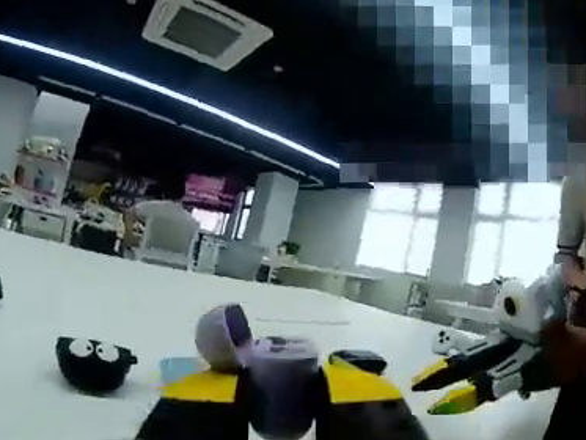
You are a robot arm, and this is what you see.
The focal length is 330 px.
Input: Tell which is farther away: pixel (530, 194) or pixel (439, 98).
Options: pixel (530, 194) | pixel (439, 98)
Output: pixel (530, 194)
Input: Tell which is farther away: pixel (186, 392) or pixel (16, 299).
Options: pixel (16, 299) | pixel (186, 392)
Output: pixel (16, 299)
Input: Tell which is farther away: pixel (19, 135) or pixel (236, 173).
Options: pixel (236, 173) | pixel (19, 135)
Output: pixel (236, 173)
